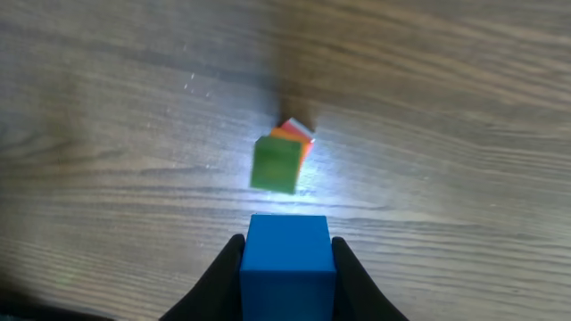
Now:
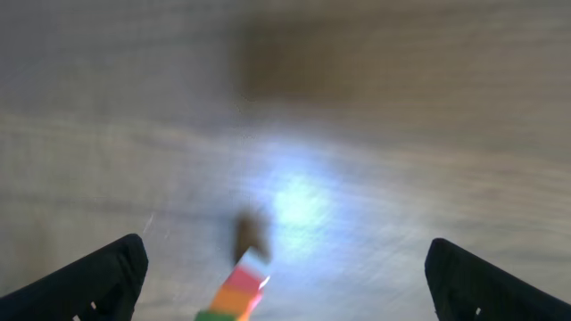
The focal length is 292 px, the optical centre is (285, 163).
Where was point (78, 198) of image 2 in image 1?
[118, 46]
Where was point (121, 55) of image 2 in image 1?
out of view
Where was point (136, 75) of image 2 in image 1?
out of view
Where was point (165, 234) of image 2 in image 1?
[205, 94]
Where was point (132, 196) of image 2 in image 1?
[175, 48]
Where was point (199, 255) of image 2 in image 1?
[237, 119]
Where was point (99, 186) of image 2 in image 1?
[141, 34]
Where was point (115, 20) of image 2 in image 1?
out of view
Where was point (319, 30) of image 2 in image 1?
out of view
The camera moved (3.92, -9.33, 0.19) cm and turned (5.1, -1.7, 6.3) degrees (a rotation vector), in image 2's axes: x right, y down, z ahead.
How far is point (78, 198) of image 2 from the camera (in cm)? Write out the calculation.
Same point in image 1: (118, 46)
Lens distortion: small
With the camera's turn undone = (118, 46) rotated by (-5.1, 1.7, -6.3) degrees = (124, 94)
Parallax in y = 94 - 198 = -104 px
Pixels from centre = 94 - 163 = -69 px
Depth = (focal length * move down - pixels from centre * move ahead) / parallax = (292 * (-9.33) - (-69) * 0.19) / (-104) = (-2724.36 - (-13.11)) / (-104) = -2711.25 / (-104) = 26.1 cm
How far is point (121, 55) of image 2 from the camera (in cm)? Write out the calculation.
Same point in image 1: out of view, so can't triangulate
Estimated depth ~ 22.7 cm
